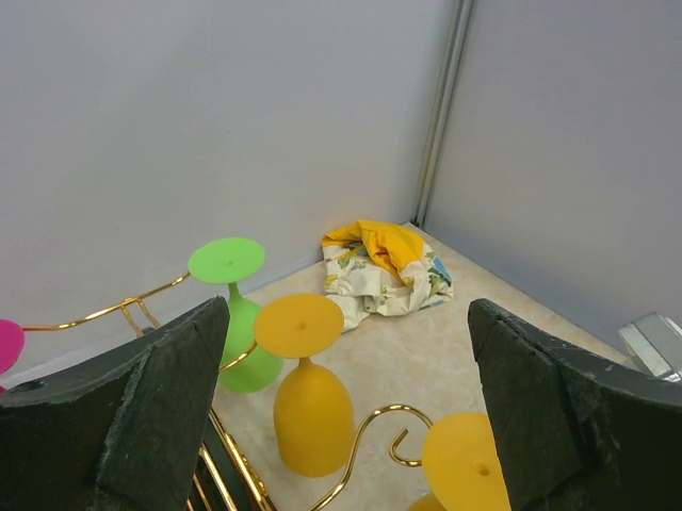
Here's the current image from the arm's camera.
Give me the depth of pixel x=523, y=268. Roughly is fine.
34 in

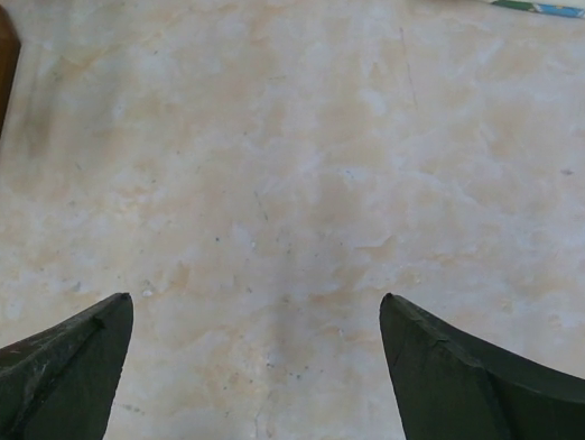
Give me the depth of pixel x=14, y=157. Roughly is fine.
14 in

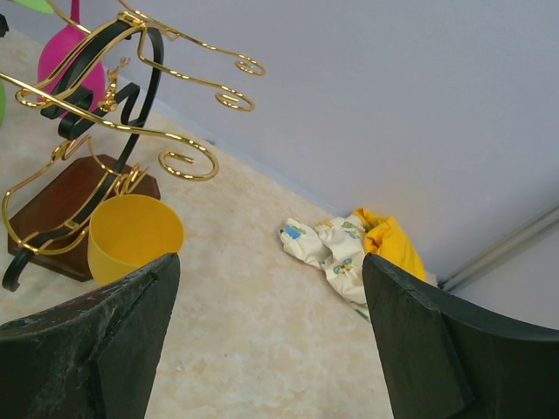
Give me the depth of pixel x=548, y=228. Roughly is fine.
26 in

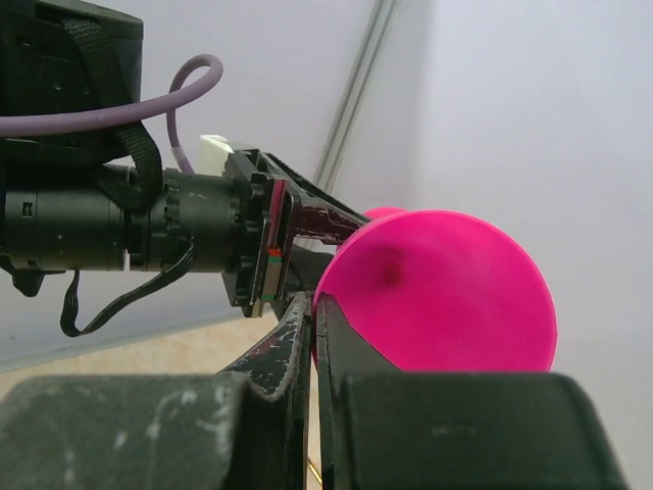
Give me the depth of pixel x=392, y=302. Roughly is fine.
7 in

